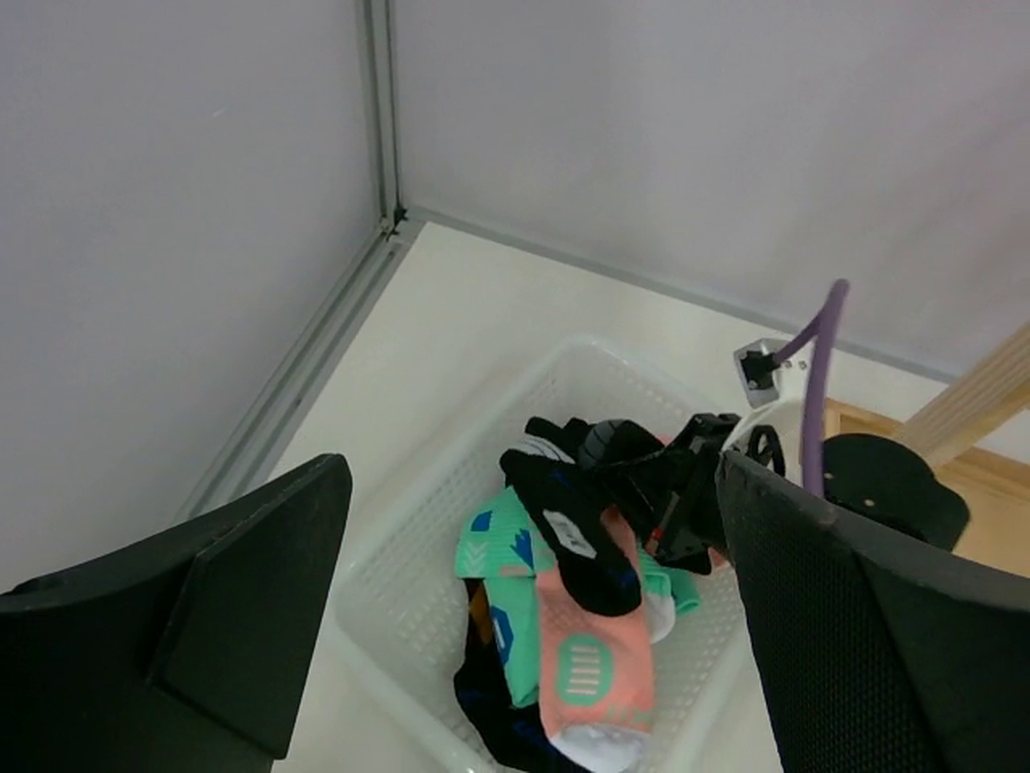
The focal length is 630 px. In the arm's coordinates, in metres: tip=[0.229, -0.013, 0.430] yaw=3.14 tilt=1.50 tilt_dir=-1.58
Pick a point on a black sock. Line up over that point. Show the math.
Black sock: pixel (512, 736)
Where the gripper would land: (462, 715)
Error right in the picture ~ 0.035 m
Error up in the picture ~ -0.014 m
Picture right, in the arm's axes = (cos(yaw), sin(yaw)) = (cos(3.14), sin(3.14)) = (-1.000, 0.002)
Picture up, in the arm's axes = (-sin(yaw), cos(yaw)) = (-0.002, -1.000)
Move = error right * picture right + error up * picture up = 0.035 * (-1.000, 0.002) + (-0.014) * (-0.002, -1.000) = (-0.035, 0.014) m
Target = tip + move = (0.229, -0.013) + (-0.035, 0.014) = (0.194, 0.001) m
Distance to move = sqrt((-0.035)**2 + 0.014**2) = 0.038 m
Lined up already (within 0.02 m)? 0.038 >= 0.02, so no
